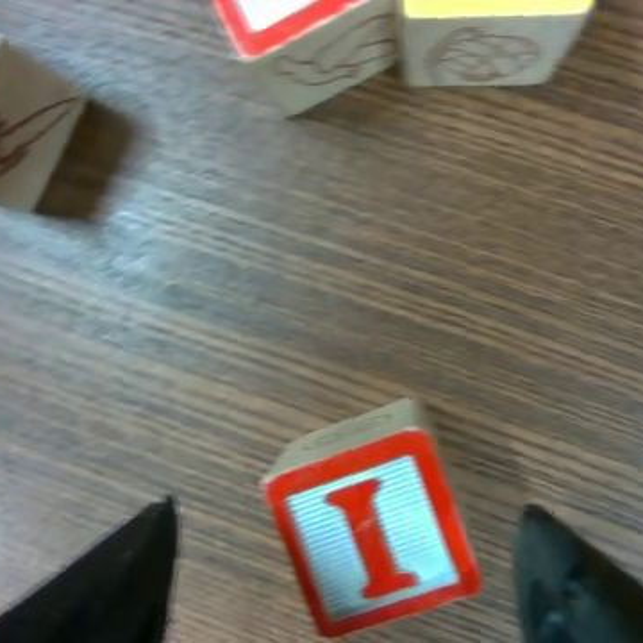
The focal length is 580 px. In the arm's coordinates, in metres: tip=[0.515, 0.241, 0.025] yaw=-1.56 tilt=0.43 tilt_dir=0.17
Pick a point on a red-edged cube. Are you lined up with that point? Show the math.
Red-edged cube: pixel (308, 33)
Spot straight below the gripper: (345, 532)
Gap right in the image ≈ -0.006 m
Gap up in the image ≈ 0.081 m
Image right, in the arm's axes = (cos(yaw), sin(yaw)) = (cos(-1.56), sin(-1.56)) = (0.011, -1.000)
Image up, in the arm's axes = (-sin(yaw), cos(yaw)) = (1.000, 0.011)
Move = gap right · image right + gap up · image up = -0.006 · (0.011, -1.000) + 0.081 · (1.000, 0.011) = (0.081, 0.007) m
Goal = tip + move = (0.515, 0.241) + (0.081, 0.007) = (0.596, 0.248) m
Distance to move = √(0.081² + 0.007²) = 0.081 m
Lined up (within 0.02 m)? 0.081 ≥ 0.02, so no
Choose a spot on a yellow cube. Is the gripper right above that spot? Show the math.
Yellow cube: pixel (495, 33)
Spot straight below the gripper: (345, 532)
Gap right in the image ≈ 0.024 m
Gap up in the image ≈ 0.083 m
Image right, in the arm's axes = (cos(yaw), sin(yaw)) = (cos(-1.56), sin(-1.56)) = (0.011, -1.000)
Image up, in the arm's axes = (-sin(yaw), cos(yaw)) = (1.000, 0.011)
Move = gap right · image right + gap up · image up = 0.024 · (0.011, -1.000) + 0.083 · (1.000, 0.011) = (0.083, -0.023) m
Goal = tip + move = (0.515, 0.241) + (0.083, -0.023) = (0.598, 0.218) m
Distance to move = √(0.083² + (-0.023)²) = 0.086 m
Lined up (within 0.02 m)? 0.086 ≥ 0.02, so no
